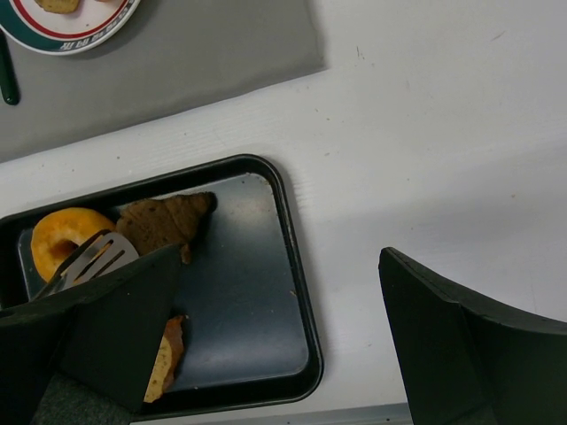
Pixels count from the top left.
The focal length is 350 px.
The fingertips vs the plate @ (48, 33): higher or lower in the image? lower
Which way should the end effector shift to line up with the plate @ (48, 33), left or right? left
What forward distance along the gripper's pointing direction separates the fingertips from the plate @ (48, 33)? 29.1 cm
